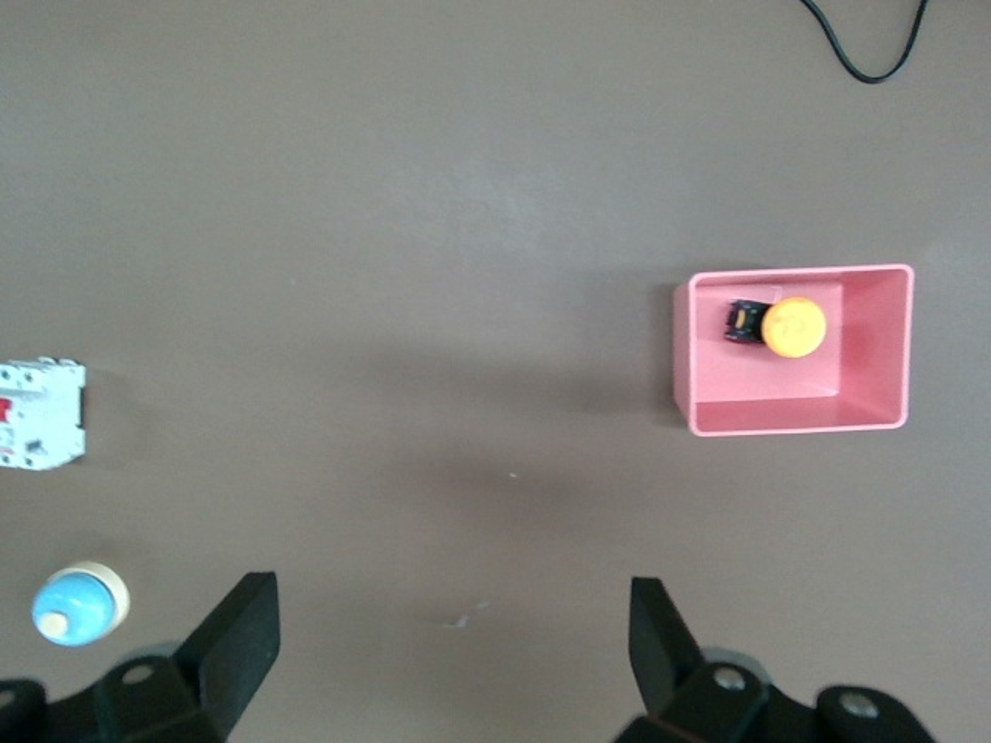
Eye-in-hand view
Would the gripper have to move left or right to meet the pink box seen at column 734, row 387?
Confirmed: right.
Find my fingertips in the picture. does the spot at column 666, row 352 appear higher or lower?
In the picture, the spot at column 666, row 352 appears higher than the fingertips.
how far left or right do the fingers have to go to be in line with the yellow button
201 mm right, more or less.
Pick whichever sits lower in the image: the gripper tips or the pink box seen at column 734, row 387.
In the image, the gripper tips appear lower than the pink box seen at column 734, row 387.
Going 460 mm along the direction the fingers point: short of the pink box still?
Nope.
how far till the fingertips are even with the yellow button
224 mm along the approach axis.
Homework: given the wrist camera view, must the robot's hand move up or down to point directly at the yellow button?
Nudge it up.
